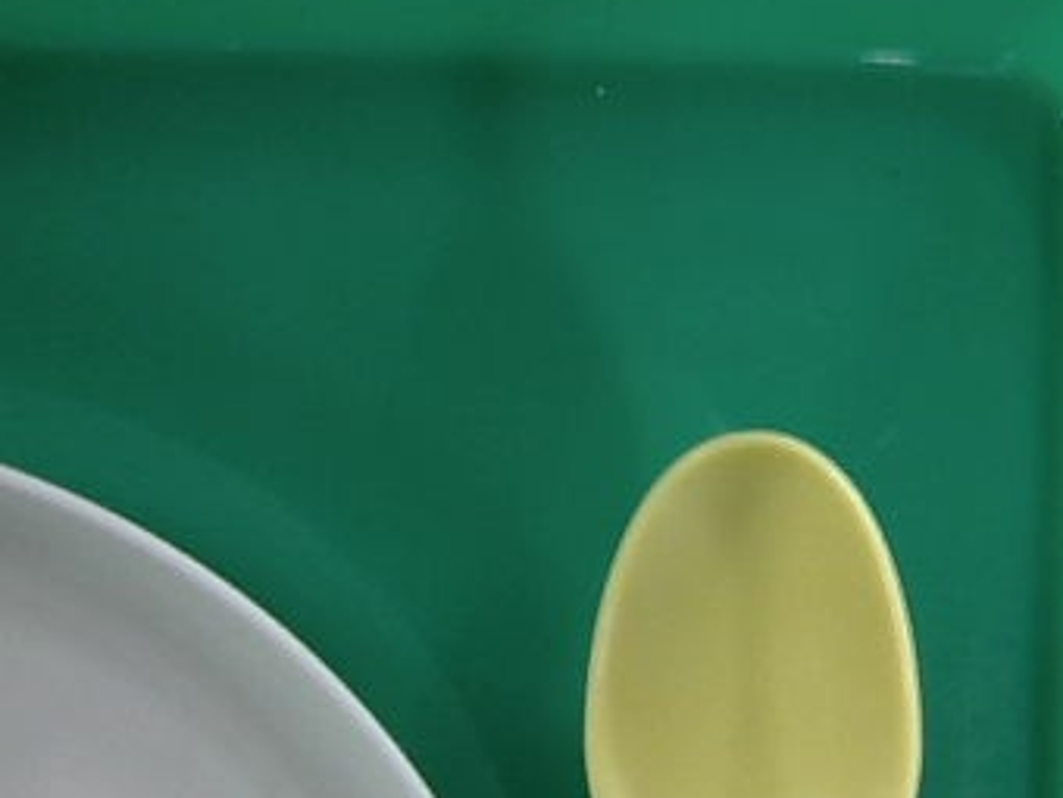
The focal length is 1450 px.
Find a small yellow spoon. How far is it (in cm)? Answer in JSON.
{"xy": [755, 765], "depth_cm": 14.6}
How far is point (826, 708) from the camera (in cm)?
14.7
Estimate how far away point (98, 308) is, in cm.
17.4
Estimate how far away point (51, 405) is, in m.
0.175
